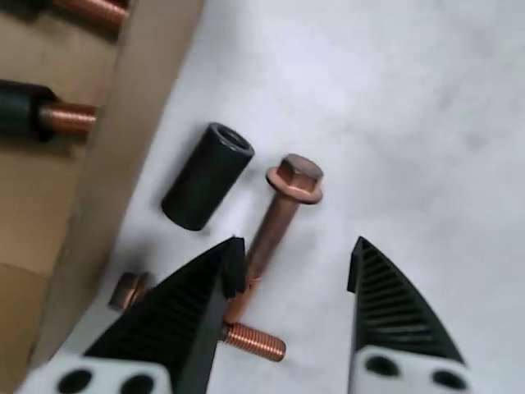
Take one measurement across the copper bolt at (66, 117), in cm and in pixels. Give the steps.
Actual size ≈ 1.0 cm
Endpoints: (66, 133), (67, 103)
Size in the image = √((67 − 66)² + (133 − 103)²) = 30 px
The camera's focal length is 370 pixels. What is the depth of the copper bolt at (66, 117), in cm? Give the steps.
Distance from the camera = focal length × actual size / size in the image = 370 × 1.0 / 30 = 12.3 cm
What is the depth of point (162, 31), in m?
0.10
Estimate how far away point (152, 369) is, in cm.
7.5
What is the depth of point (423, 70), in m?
0.12
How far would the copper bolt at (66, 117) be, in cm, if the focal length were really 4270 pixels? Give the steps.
Distance from the camera = focal length × actual size / size in the image = 4270 × 1.0 / 30 = 142.3 cm
